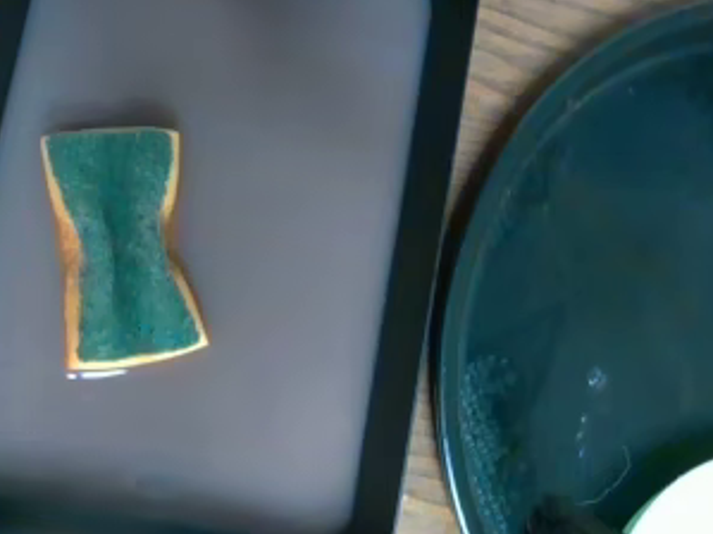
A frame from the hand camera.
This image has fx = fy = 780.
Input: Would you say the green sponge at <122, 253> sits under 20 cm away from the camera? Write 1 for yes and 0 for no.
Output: 0
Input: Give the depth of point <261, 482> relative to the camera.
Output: 32.0 cm
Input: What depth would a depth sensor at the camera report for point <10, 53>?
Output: 29.7 cm
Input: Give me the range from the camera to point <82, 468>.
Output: 29.8 cm
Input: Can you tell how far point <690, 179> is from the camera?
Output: 39.1 cm
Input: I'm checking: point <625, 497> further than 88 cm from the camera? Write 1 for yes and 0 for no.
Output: 0
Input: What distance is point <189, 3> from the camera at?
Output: 32.6 cm
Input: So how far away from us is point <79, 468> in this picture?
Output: 29.8 cm
